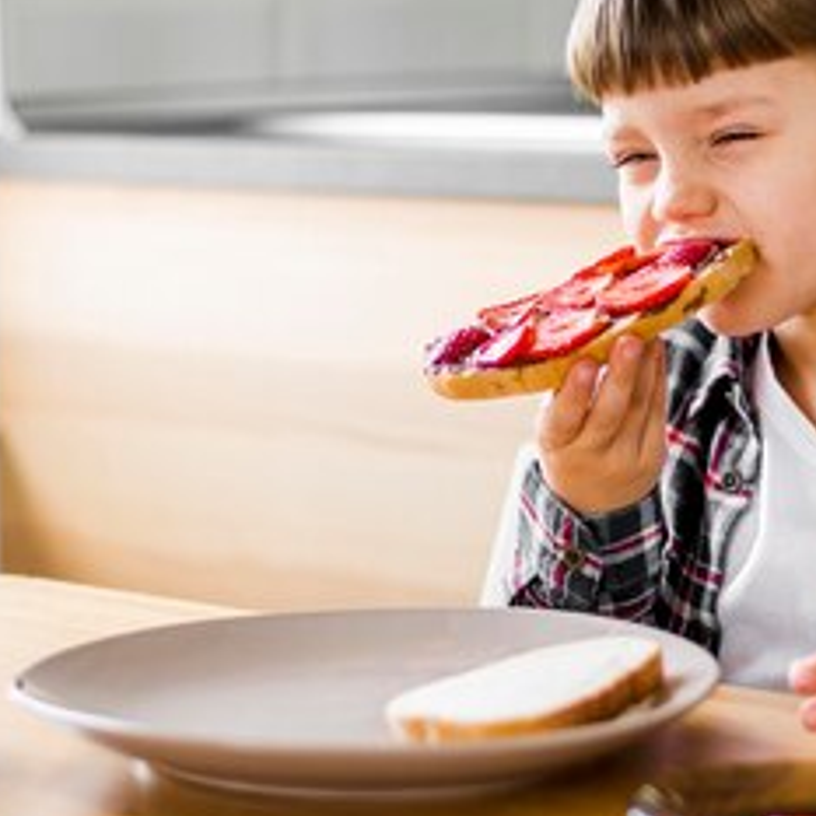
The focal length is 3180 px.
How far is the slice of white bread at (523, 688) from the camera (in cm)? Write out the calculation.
Opposite edges: (384, 718), (665, 667)
Physical size ≈ 11.5 cm
Size in the image = √((665 − 384)² + (718 − 667)²) = 286 px
Distance from the camera = focal length × physical size / size in the image = 3180 × 11.5 / 286 = 127.9 cm
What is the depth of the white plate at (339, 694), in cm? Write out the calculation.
Opposite edges: (14, 685), (716, 685)
Physical size ≈ 30.3 cm
Size in the image = 716 − 14 = 702 px
Distance from the camera = focal length × physical size / size in the image = 3180 × 30.3 / 702 = 137.3 cm
